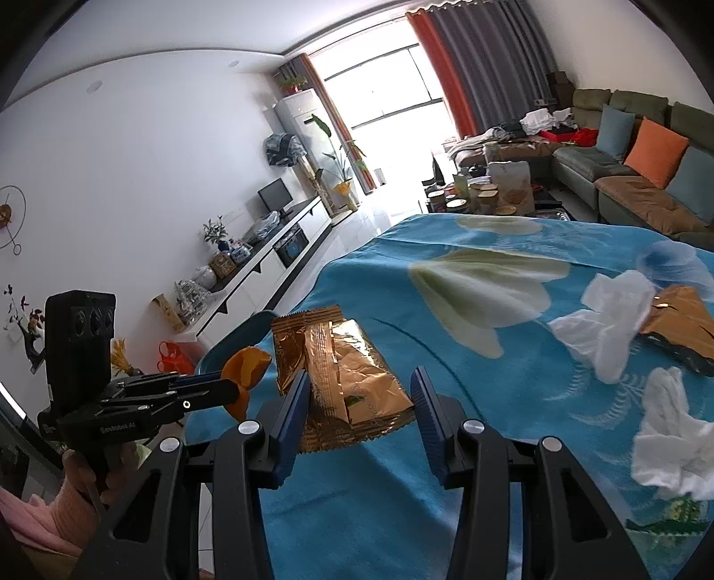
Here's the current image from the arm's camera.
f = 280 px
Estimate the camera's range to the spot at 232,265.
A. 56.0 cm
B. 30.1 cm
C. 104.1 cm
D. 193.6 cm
D
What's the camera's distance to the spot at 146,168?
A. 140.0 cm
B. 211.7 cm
A
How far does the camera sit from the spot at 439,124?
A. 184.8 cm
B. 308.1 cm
B
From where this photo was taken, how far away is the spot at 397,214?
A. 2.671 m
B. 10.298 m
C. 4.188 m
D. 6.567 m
A
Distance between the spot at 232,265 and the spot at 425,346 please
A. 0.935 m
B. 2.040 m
B
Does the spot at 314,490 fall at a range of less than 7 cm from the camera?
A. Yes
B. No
B
